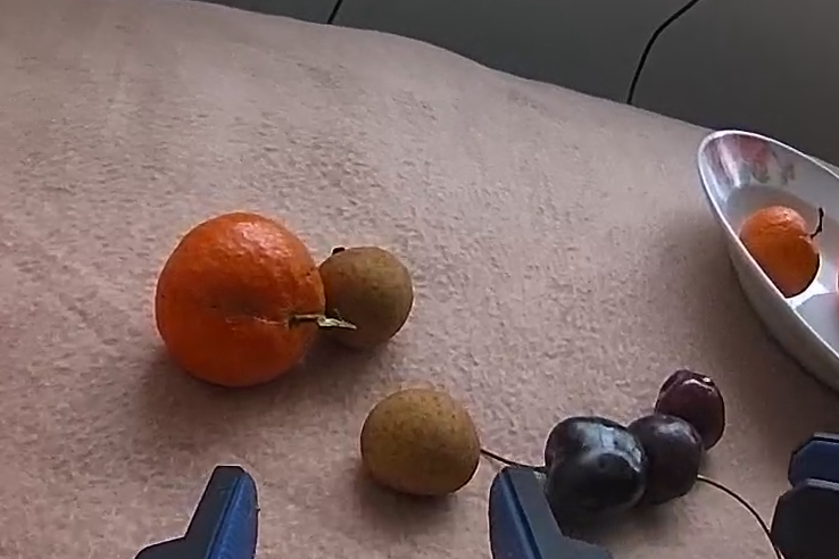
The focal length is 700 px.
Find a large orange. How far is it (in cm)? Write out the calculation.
Location: (239, 295)
Opposite edges: (198, 376), (279, 224)
Size in pixels = sqrt((279 - 198)^2 + (376 - 224)^2) = 172 px
Real size: about 4.0 cm
Distance from the camera = focal length * real size / size in pixels = 700 * 4.0 / 172 = 16.3 cm
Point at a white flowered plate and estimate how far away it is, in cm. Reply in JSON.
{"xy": [744, 173], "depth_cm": 29.3}
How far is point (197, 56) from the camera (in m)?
0.270
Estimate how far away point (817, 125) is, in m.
0.551
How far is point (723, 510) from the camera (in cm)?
17.8
